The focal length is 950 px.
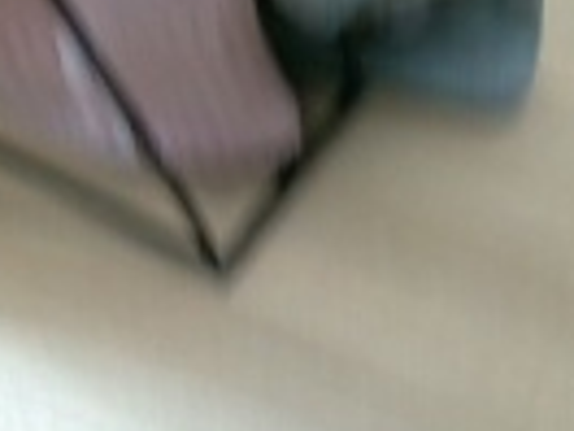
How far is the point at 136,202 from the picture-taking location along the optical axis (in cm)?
22.9

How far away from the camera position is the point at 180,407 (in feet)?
0.630

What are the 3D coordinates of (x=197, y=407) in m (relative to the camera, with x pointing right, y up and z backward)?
(-0.019, -0.039, -0.192)

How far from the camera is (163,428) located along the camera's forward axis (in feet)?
0.622

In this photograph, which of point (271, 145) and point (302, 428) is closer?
point (302, 428)

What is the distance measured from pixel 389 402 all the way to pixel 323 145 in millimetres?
73

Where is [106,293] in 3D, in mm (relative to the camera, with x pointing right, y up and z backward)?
(-42, -18, -214)

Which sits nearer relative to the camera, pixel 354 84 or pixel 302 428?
pixel 302 428

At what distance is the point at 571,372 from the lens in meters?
0.199

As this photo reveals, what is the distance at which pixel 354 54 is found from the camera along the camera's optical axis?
257 millimetres

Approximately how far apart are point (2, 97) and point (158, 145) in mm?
39

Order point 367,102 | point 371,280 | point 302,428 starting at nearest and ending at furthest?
point 302,428, point 371,280, point 367,102

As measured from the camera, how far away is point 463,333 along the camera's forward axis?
0.205 meters

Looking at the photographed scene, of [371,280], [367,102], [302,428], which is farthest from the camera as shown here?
[367,102]

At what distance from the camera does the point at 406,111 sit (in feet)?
0.806

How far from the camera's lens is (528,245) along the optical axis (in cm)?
22.1

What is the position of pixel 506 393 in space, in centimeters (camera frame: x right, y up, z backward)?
(4.4, -3.6, -19.4)

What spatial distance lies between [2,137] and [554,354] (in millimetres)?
146

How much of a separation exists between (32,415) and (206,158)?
75mm

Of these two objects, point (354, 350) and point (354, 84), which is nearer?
point (354, 350)

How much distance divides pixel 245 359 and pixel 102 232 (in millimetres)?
51

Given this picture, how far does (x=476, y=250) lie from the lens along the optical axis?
0.220m
